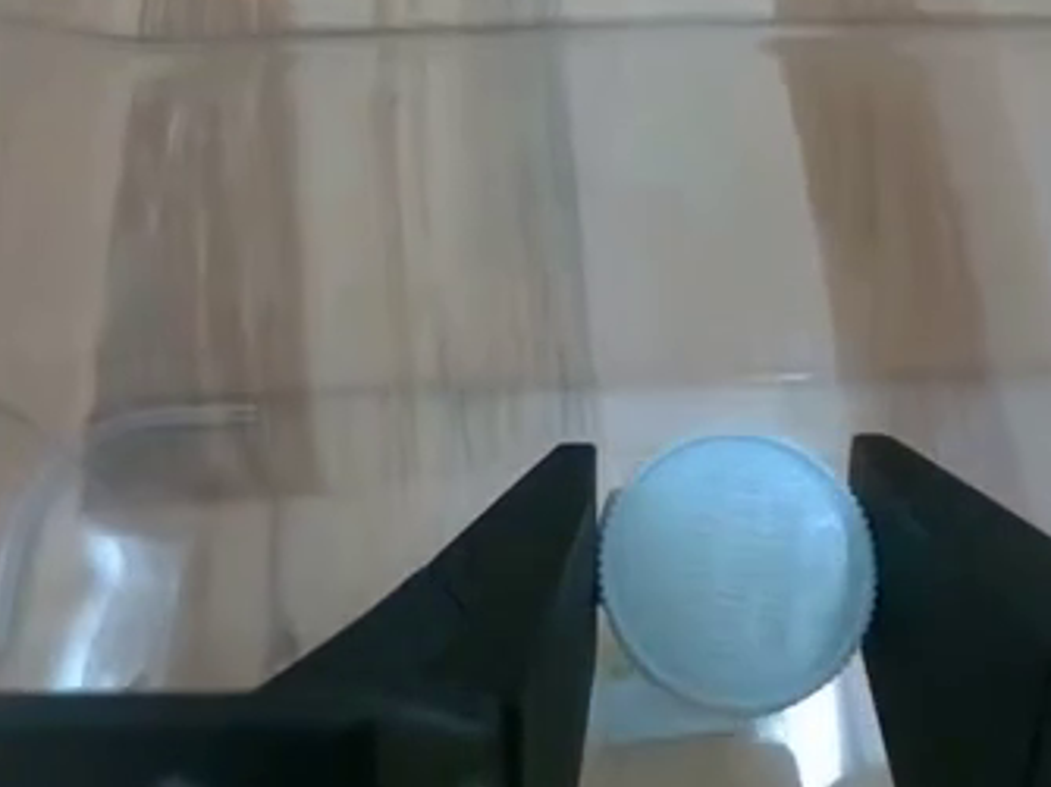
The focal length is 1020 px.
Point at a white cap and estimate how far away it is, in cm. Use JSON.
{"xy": [732, 550], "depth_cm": 9.2}
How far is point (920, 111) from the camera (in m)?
0.209
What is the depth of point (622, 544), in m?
0.093
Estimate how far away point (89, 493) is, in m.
0.173
